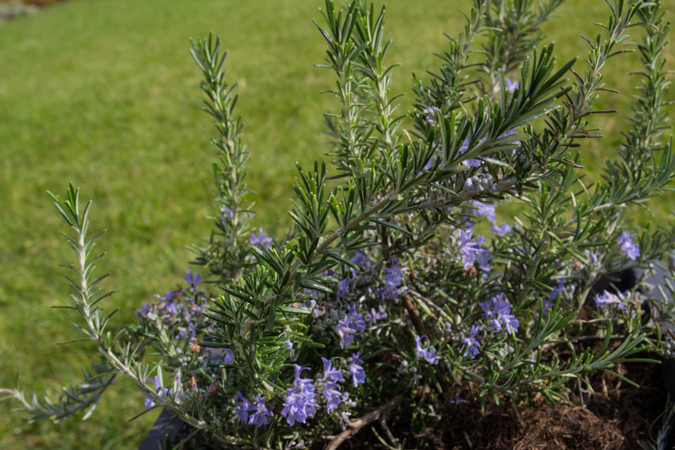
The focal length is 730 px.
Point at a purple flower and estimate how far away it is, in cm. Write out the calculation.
Location: (299, 399)
Endpoints: (293, 425), (305, 367)
Size in pixels = sqrt((305 - 293)^2 + (425 - 367)^2) = 59 px
Actual size: about 3.3 cm
Distance = focal length * actual size / size in pixels = 730 * 3.3 / 59 = 40.8 cm
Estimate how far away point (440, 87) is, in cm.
47.3
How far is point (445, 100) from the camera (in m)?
0.47
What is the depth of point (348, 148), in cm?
45.1
